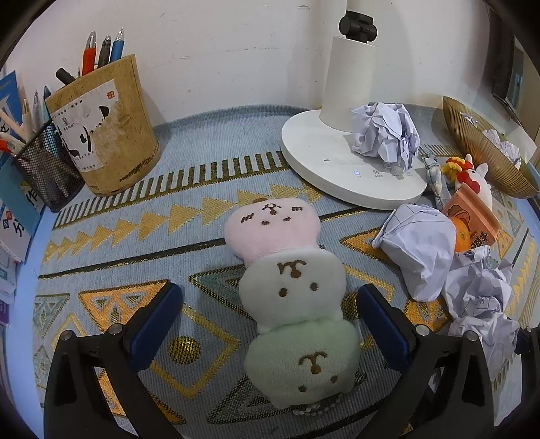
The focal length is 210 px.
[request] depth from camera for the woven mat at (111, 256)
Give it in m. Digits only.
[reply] 0.118
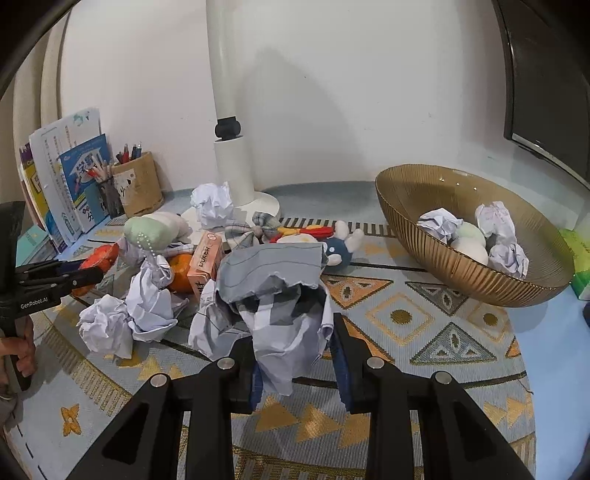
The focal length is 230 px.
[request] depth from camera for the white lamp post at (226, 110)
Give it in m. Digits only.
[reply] 0.245
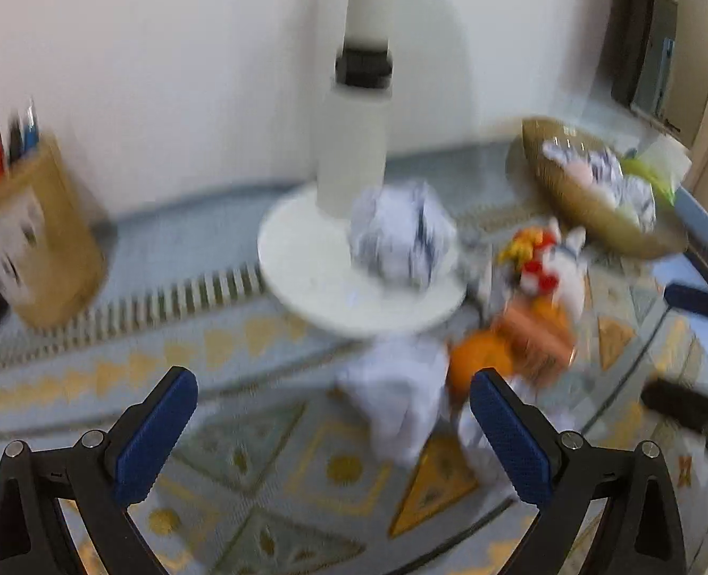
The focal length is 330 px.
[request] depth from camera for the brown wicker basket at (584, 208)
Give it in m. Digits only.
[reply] 0.247
